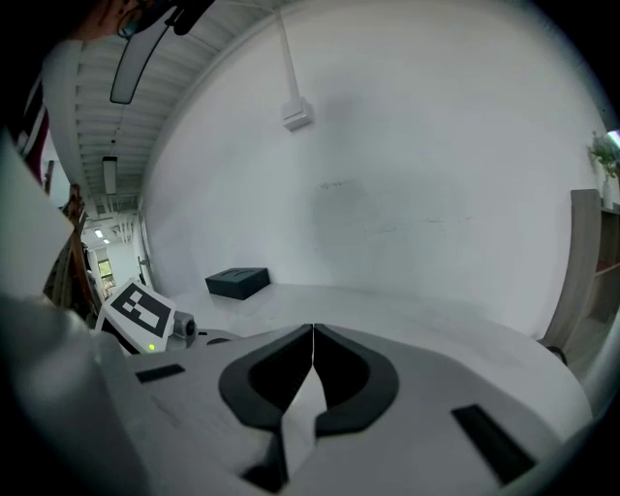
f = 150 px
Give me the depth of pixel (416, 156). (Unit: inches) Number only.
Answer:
11.2
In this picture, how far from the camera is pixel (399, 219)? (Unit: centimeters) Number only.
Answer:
33.9
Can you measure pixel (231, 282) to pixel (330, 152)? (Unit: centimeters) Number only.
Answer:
52.1
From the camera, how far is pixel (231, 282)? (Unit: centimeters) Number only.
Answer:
46.0
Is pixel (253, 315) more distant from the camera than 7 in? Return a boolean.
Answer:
True
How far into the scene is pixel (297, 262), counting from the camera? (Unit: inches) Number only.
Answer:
19.6
